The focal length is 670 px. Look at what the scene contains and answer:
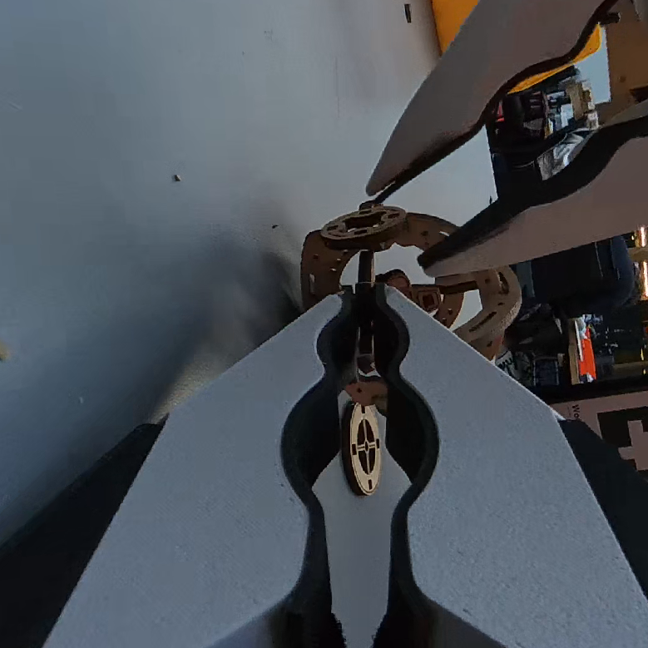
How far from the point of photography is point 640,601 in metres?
0.067

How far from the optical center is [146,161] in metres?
0.126

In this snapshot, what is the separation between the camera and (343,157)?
23.5 cm

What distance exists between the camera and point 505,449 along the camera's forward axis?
0.088 metres

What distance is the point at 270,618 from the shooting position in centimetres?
6.8
